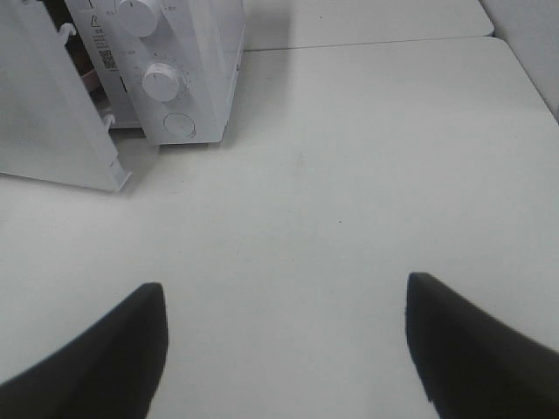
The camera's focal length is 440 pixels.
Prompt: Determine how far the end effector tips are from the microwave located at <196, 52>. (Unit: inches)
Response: 14.9 in

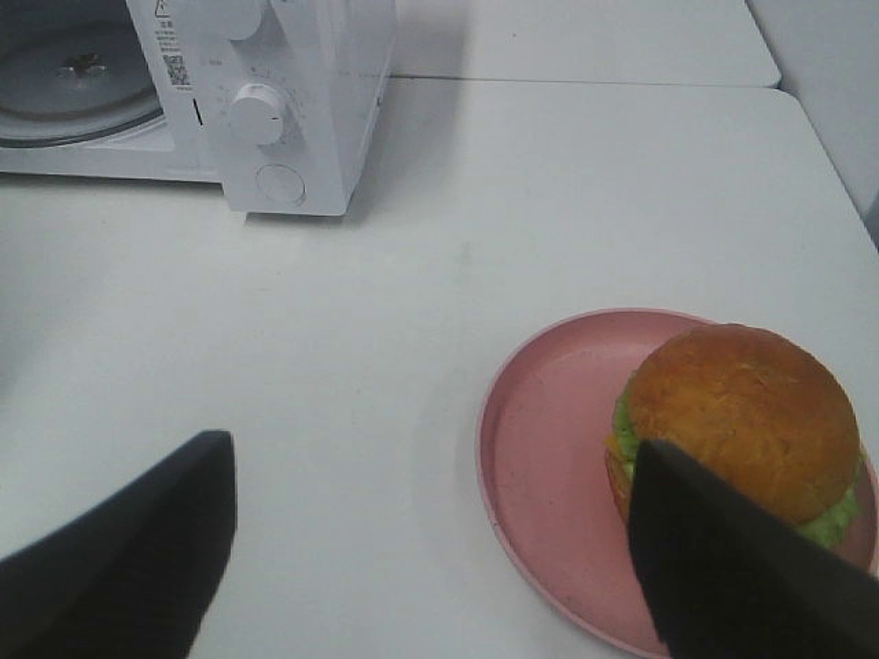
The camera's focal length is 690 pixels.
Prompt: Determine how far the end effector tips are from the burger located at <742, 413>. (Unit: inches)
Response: 7.8 in

